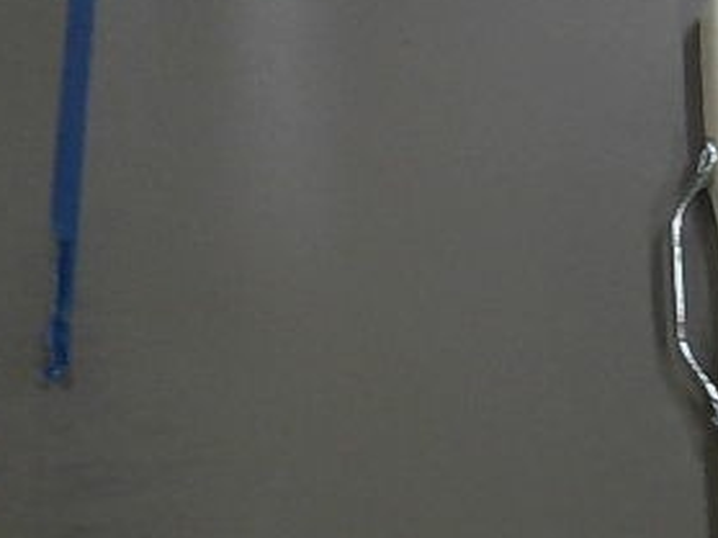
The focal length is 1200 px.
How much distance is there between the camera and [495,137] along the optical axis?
0.468 meters

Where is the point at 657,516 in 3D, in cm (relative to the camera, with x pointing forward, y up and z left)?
(41.9, -8.9, -10.7)

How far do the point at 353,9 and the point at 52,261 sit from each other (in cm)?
15.0

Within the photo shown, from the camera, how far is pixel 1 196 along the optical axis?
0.454 metres

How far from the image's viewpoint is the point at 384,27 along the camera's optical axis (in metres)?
0.482

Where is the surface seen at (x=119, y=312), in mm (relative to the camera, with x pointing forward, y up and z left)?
(441, -16, 83)

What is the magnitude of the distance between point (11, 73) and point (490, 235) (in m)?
0.185

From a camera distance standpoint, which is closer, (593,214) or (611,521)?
(611,521)

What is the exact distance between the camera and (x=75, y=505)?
418 mm

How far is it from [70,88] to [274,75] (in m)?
0.074

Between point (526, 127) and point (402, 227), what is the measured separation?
0.213ft

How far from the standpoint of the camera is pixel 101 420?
1.403 feet

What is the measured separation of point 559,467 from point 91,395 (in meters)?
0.166

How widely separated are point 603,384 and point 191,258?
0.157m

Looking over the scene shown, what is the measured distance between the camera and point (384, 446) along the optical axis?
0.426 m

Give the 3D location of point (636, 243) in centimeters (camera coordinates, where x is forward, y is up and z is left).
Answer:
(45.5, 1.0, -10.7)

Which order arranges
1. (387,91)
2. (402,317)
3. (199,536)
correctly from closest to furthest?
1. (199,536)
2. (402,317)
3. (387,91)

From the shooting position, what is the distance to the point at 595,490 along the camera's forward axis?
1.384 feet

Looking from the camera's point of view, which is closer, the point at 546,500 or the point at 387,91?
the point at 546,500

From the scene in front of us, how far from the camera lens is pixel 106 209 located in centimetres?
45.3

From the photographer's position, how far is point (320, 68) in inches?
18.71

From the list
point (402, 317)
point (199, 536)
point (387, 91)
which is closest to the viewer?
point (199, 536)

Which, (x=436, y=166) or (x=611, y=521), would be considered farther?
(x=436, y=166)
